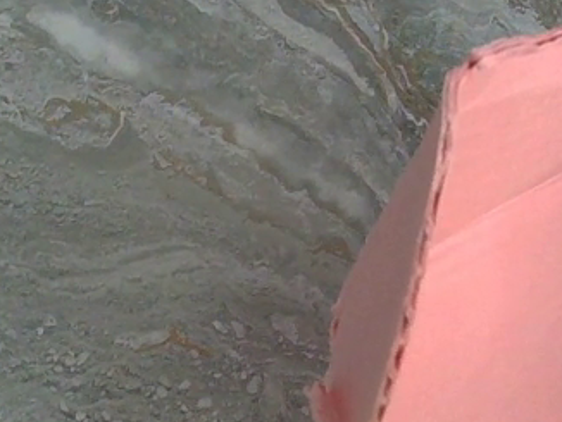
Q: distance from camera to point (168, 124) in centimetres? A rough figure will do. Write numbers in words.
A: Twenty-one centimetres
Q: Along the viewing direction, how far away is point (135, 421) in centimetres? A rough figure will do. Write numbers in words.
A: Eighteen centimetres
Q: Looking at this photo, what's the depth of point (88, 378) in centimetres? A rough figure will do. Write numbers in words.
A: Eighteen centimetres
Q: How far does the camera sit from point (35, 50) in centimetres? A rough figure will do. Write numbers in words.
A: Twenty centimetres
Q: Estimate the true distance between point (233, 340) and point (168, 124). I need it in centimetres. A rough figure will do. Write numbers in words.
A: Seven centimetres
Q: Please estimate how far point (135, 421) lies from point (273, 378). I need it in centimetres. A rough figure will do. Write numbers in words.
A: Four centimetres
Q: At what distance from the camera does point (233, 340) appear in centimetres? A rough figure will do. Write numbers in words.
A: Twenty centimetres
